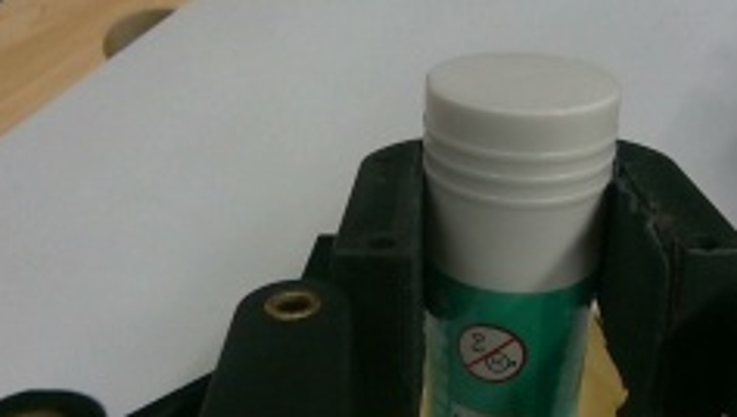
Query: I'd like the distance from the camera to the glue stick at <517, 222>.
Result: about 8.5 centimetres
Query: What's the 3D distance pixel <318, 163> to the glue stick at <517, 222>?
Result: about 21.4 centimetres
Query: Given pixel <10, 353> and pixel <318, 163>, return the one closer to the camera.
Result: pixel <10, 353>
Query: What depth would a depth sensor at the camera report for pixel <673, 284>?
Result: about 7.3 centimetres
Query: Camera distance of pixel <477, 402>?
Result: about 9.1 centimetres
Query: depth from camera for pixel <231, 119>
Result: about 30.8 centimetres
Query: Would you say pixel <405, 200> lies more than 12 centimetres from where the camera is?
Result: nope
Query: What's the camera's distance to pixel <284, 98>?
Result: about 31.5 centimetres
